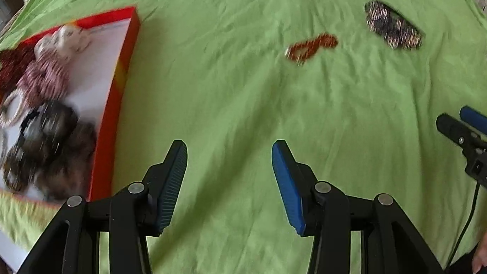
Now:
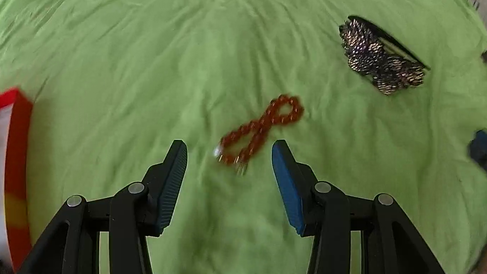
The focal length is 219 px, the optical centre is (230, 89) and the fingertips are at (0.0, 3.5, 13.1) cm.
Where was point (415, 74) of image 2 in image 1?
[413, 35]
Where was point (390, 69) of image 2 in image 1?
[395, 28]
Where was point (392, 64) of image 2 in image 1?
[396, 24]
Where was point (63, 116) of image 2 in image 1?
[175, 27]
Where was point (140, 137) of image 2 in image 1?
[237, 40]
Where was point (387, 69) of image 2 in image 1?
[393, 28]
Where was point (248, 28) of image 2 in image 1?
out of view
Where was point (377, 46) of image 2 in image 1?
[387, 14]
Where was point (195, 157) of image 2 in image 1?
[273, 54]
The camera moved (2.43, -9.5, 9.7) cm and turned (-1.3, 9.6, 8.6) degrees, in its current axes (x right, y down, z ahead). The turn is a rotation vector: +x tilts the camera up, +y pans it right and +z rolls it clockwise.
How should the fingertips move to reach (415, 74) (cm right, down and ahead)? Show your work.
Same point in image 1: (413, 35)
Lens distortion: too large to triangulate
Depth by eye ≈ 14.9 cm
Right of the camera ≈ 17.2 cm
Down from the camera ≈ -1.4 cm
From the fingertips = (right, down, depth) - fingertips = (17.2, -1.4, 14.9) - (0.0, 3.5, 13.1) = (17.2, -4.9, 1.8) cm
If I closed now, would that point be between the fingertips? no
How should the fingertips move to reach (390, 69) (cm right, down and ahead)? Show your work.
Same point in image 1: (395, 28)
Lens distortion: too large to triangulate
Depth by eye ≈ 15.6 cm
Right of the camera ≈ 14.2 cm
Down from the camera ≈ -1.8 cm
From the fingertips = (right, down, depth) - fingertips = (14.2, -1.8, 15.6) - (0.0, 3.5, 13.1) = (14.2, -5.3, 2.5) cm
If I closed now, would that point be between the fingertips? no
